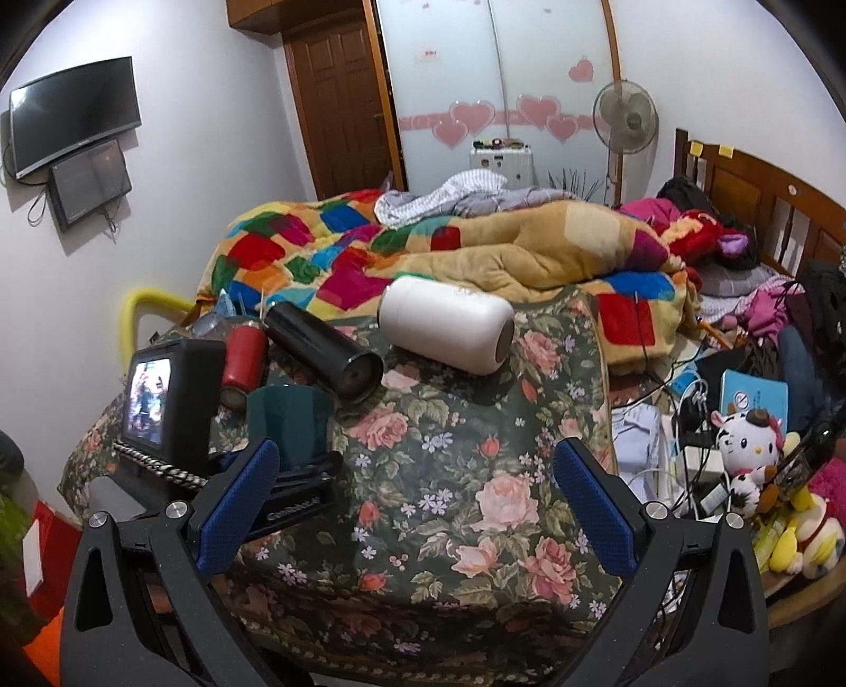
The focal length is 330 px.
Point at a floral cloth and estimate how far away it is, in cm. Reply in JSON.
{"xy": [450, 508], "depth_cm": 24.9}
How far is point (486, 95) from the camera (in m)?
1.531
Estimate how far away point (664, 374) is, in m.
0.511
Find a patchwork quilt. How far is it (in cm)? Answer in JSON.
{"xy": [476, 249], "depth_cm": 67.9}
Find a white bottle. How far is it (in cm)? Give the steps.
Pixel: (447, 331)
Opposite edges: (436, 361), (455, 285)
Apparent size = sqrt((455 - 436)^2 + (361 - 285)^2) = 78 px
Real size ≈ 8.0 cm
Distance = focal length * real size / apparent size = 330 * 8.0 / 78 = 33.8 cm
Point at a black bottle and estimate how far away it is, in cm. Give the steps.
Pixel: (323, 349)
Opposite edges: (308, 369), (334, 327)
Apparent size = sqrt((334 - 308)^2 + (369 - 327)^2) = 49 px
Real size ≈ 5.4 cm
Distance = focal length * real size / apparent size = 330 * 5.4 / 49 = 36.4 cm
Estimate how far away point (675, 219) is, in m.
0.818
